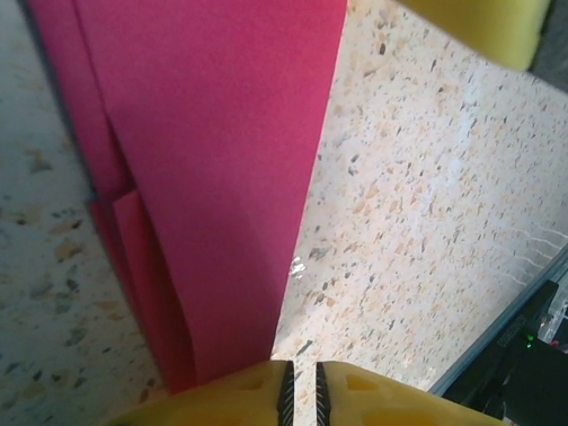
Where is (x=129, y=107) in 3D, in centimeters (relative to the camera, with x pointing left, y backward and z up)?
(1.9, -5.3, 1.3)

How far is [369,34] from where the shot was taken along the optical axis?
0.264ft

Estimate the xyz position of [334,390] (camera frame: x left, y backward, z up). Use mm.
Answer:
(-8, -73, -30)

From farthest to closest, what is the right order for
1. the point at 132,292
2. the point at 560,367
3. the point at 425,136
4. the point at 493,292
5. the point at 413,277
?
1. the point at 560,367
2. the point at 493,292
3. the point at 413,277
4. the point at 425,136
5. the point at 132,292

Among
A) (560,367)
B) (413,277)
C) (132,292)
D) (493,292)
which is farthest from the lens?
(560,367)

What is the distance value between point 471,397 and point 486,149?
7.63 inches

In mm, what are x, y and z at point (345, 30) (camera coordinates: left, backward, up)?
(-11, -76, 31)

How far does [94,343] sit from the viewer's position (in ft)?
0.212

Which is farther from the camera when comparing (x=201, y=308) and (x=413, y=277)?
(x=413, y=277)

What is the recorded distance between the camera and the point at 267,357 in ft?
0.304

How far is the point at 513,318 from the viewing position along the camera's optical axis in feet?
1.059

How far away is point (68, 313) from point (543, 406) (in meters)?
0.322

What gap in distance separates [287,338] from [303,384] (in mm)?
23

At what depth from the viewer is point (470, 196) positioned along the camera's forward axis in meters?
0.153

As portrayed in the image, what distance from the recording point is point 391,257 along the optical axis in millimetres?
126

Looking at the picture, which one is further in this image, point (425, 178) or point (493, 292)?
point (493, 292)

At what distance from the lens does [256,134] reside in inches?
2.68

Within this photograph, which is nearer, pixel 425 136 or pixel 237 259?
pixel 237 259

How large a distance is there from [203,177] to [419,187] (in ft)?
0.247

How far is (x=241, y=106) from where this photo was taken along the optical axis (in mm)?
64

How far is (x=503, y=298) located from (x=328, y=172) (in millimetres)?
231

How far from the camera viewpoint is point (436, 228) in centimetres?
14.2

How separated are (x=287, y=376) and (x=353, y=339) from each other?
5.4 centimetres
